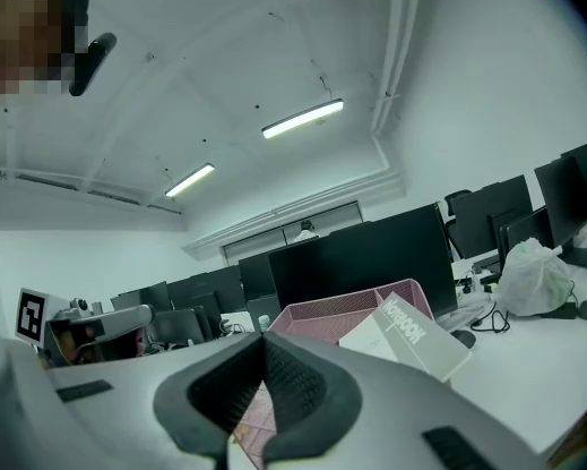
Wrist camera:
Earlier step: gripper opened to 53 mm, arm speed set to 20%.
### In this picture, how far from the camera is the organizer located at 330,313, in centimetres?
Around 39.7 centimetres.

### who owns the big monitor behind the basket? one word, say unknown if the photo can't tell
Unknown

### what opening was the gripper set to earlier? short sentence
The gripper was opened to 53 mm.

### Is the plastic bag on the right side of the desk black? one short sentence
No, the plastic bag on the right is white.

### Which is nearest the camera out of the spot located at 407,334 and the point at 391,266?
That's the spot located at 407,334.

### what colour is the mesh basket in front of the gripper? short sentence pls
The mesh basket is pink.

